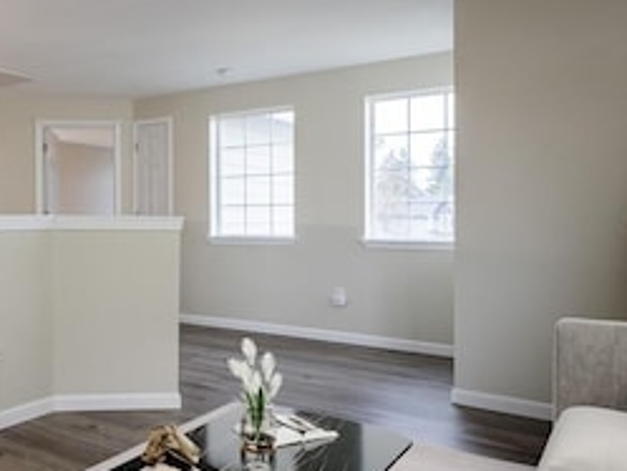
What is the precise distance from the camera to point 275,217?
660 centimetres

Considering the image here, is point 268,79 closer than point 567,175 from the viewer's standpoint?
No

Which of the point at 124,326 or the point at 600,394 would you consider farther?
the point at 124,326

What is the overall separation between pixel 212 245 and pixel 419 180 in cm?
229

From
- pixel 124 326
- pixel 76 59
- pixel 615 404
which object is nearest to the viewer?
pixel 615 404

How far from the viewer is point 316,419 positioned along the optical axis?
248cm

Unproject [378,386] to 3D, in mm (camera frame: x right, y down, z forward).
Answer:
(400, 1071, 4647)

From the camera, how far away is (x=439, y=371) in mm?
5204

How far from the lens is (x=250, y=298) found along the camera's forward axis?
263 inches

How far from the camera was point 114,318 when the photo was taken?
3736 mm

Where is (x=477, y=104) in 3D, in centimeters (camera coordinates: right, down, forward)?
(94, -80, 428)

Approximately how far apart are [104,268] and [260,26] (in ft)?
6.97

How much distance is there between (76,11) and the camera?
4.06 metres

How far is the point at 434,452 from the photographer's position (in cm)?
336

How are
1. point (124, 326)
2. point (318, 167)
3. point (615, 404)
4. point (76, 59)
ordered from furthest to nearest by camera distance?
point (318, 167) → point (76, 59) → point (124, 326) → point (615, 404)

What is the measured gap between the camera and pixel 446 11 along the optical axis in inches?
179

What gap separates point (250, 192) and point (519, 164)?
10.4 feet

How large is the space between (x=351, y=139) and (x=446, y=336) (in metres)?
1.94

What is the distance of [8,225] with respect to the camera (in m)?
3.36

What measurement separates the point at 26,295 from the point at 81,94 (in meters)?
3.96

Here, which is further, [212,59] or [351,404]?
[212,59]

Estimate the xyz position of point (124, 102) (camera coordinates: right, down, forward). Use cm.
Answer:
(-223, -154, 716)

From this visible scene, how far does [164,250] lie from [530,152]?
2256mm
